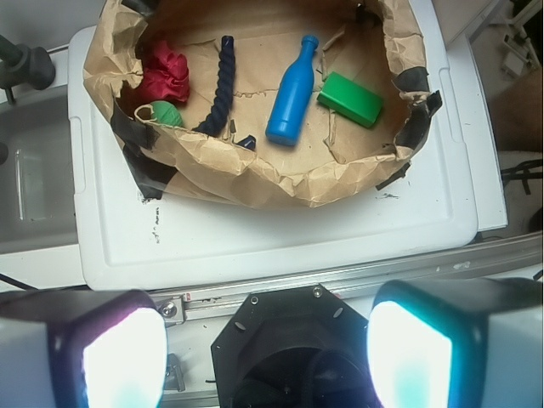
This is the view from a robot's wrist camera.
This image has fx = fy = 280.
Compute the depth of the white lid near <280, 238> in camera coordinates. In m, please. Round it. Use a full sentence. The camera is separated from the white lid near <280, 238> by 0.28 m.
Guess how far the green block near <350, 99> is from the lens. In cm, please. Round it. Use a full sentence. In this image, the depth of the green block near <350, 99> is roughly 27 cm.
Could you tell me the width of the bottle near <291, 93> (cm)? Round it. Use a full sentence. The estimated width of the bottle near <291, 93> is 3 cm.
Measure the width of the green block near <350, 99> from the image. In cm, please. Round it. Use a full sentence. The real-world width of the green block near <350, 99> is close to 3 cm.
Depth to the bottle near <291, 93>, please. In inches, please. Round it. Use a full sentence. The distance between the lens and the bottle near <291, 93> is 10 in.
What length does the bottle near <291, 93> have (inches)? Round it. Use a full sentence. Lengthwise, the bottle near <291, 93> comes in at around 4 in.
